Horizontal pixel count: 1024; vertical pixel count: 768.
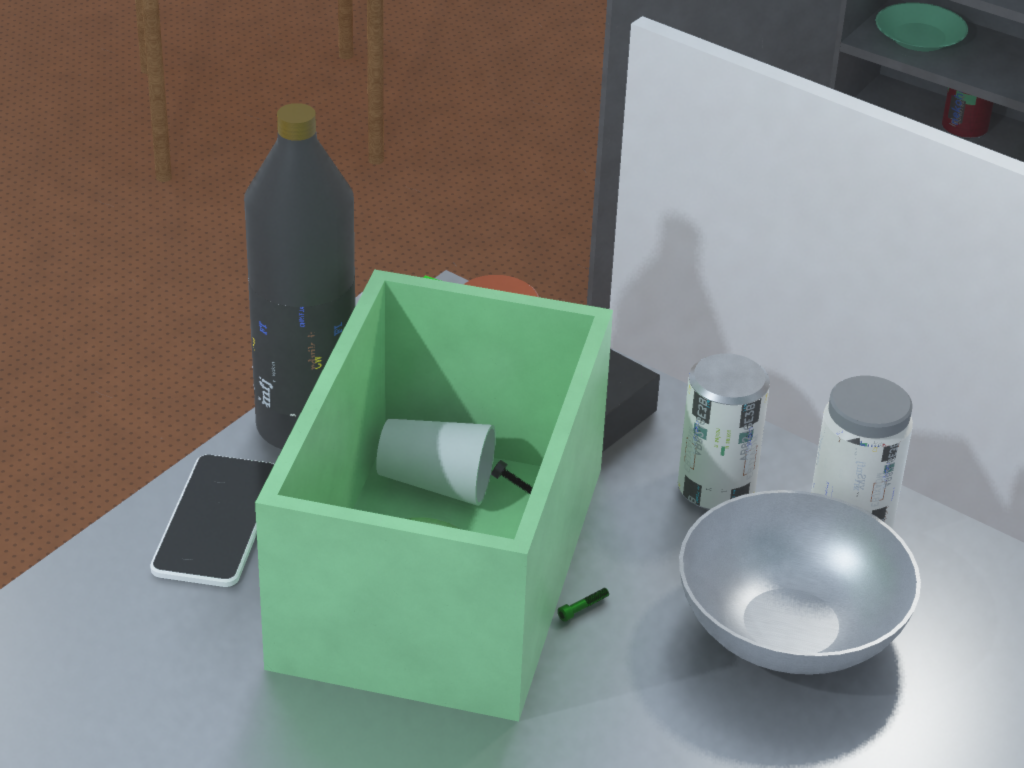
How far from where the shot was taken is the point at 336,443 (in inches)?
67.21

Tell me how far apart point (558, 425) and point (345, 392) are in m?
0.183

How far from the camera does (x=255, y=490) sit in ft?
5.932

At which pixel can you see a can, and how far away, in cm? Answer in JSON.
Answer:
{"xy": [722, 429], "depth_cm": 176.0}

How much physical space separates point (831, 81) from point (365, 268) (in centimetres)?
83.1

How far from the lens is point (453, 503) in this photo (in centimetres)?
181.1

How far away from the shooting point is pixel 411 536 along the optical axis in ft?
5.041

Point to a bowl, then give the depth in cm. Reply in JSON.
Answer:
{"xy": [798, 580], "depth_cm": 174.8}

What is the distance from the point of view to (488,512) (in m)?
1.804

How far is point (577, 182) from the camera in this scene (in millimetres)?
3885

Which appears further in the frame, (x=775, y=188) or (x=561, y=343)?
(x=775, y=188)

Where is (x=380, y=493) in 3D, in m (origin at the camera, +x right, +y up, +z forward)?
(-0.110, -0.092, 1.818)

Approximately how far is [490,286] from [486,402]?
117 mm

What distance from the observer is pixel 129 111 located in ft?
13.201

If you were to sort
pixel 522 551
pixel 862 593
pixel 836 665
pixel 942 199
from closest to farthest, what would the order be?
pixel 522 551 < pixel 836 665 < pixel 862 593 < pixel 942 199

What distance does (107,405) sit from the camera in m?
3.347

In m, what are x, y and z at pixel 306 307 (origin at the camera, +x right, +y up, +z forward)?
(-0.167, 0.062, 1.766)

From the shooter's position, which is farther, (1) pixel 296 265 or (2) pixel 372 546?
(1) pixel 296 265

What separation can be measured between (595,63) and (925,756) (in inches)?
108.75
